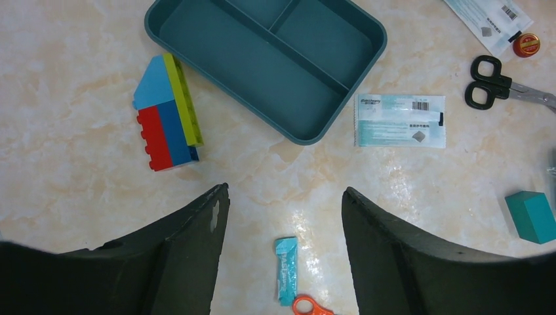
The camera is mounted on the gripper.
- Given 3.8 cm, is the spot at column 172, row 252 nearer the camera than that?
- No.
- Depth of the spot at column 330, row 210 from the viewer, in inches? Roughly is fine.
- Roughly 12 in.
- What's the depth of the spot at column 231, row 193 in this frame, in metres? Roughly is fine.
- Roughly 0.31 m.
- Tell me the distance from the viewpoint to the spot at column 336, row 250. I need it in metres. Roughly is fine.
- Roughly 0.31 m.
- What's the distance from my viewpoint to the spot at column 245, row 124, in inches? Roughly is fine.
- Roughly 12 in.
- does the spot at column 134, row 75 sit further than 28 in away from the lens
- No.
